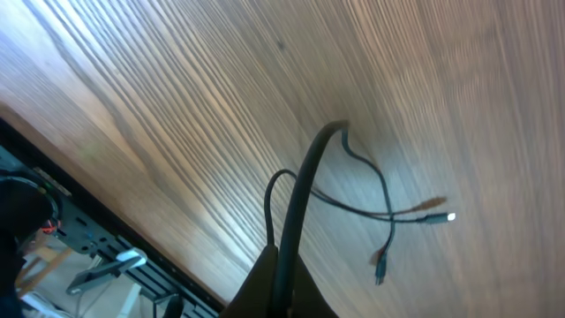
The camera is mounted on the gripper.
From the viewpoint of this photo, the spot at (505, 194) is 33 centimeters away.
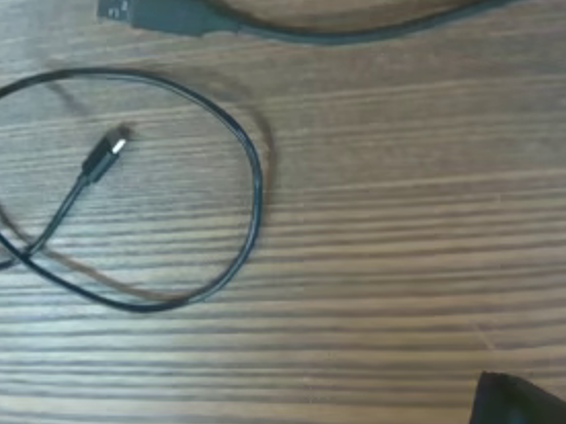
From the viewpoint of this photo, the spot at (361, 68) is 23 centimeters away.
